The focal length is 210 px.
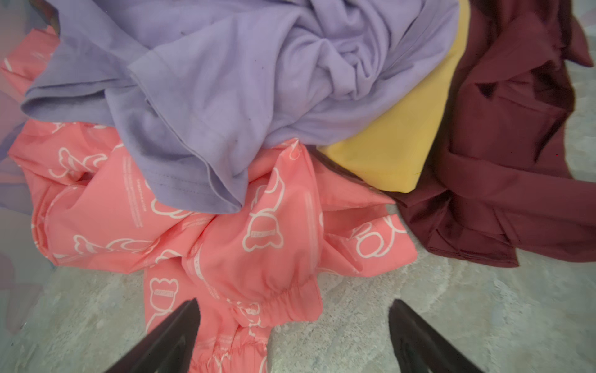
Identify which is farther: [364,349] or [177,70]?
[364,349]

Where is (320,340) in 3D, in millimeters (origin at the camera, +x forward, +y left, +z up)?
(184, -23, -123)

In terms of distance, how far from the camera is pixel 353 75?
0.555 feet

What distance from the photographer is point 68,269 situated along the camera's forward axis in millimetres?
221

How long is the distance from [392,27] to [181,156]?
184 millimetres

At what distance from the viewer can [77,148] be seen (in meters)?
0.176

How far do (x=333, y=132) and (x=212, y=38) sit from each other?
0.388 ft

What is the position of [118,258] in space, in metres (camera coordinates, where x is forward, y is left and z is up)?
(0.189, 0.160, -0.058)

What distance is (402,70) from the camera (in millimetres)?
176

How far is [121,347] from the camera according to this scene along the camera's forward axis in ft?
0.631

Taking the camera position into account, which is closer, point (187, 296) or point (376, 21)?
point (376, 21)

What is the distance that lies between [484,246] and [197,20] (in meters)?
0.311

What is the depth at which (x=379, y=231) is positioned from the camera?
0.171m

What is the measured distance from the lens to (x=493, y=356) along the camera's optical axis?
0.562 ft

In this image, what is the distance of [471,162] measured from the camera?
16.4 cm

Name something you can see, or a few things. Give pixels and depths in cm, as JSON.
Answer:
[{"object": "cloth", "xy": [226, 246], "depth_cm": 14.9}]

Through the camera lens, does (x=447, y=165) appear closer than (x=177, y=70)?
No

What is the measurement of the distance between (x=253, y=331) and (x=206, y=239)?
3.27 inches
